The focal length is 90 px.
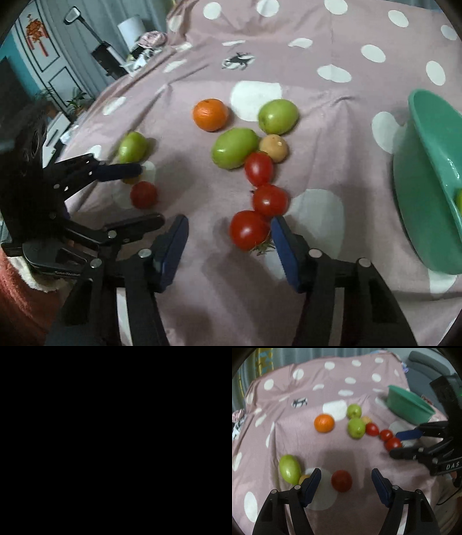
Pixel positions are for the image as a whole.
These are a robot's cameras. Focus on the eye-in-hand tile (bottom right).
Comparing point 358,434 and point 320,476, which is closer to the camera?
point 320,476

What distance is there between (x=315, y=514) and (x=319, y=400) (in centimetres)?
33.4

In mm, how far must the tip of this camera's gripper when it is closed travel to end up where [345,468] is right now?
10

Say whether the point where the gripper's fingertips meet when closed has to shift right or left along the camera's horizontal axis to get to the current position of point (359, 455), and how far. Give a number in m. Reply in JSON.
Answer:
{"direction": "right", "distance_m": 0.024}

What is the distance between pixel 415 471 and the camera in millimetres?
126

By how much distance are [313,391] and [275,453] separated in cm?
37.2

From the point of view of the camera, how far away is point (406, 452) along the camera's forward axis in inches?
3.87

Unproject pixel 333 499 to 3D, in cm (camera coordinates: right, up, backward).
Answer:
(-1.9, -7.5, -10.8)

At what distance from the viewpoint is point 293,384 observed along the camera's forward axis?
13.48 inches

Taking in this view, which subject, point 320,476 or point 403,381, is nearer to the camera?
point 320,476

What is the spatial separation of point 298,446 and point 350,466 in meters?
0.108

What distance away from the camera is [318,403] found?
268mm

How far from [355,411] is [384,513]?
21.0 cm

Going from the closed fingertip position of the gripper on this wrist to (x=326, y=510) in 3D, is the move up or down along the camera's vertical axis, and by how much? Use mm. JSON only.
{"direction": "down", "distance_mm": 54}

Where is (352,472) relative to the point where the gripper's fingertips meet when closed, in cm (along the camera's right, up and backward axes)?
(1.0, -0.7, -0.6)

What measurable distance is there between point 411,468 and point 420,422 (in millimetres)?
174

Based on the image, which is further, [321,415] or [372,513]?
[321,415]

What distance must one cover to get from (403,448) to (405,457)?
0.013 metres

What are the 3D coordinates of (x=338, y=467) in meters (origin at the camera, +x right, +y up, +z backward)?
(-0.012, -0.035, -0.141)

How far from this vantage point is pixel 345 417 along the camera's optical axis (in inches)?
8.65

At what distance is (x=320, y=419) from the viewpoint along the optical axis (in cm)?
16.5

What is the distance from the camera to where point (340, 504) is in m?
0.103

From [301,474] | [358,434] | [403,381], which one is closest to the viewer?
[301,474]

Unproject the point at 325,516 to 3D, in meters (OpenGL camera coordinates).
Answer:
(-0.028, -0.095, -0.090)

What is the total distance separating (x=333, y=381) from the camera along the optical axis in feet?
1.353

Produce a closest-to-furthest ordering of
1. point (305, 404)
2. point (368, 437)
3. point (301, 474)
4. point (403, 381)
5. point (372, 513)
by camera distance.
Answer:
1. point (372, 513)
2. point (301, 474)
3. point (368, 437)
4. point (305, 404)
5. point (403, 381)

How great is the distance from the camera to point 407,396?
300 mm
